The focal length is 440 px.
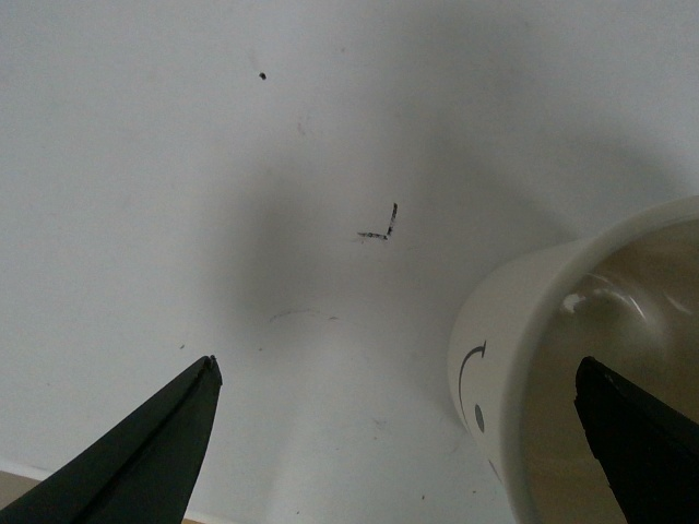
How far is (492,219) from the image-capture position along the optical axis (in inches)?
6.59

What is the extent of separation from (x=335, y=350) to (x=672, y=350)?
121 millimetres

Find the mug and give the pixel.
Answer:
(502, 317)

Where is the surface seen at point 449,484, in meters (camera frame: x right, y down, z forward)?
(0.037, 0.080, 0.161)

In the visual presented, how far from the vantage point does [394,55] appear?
0.573 feet

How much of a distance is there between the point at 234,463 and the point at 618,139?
7.64 inches

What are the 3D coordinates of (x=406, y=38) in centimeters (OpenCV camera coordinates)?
(2.3, -9.3, 17.5)

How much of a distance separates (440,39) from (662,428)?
0.515 feet

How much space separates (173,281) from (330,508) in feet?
0.345

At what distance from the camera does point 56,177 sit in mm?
175

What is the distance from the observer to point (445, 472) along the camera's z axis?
16.1 cm

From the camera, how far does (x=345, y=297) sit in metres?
0.167

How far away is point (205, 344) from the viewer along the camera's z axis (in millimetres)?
168

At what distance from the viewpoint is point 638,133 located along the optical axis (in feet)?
0.553

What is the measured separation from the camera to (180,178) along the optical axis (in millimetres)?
173
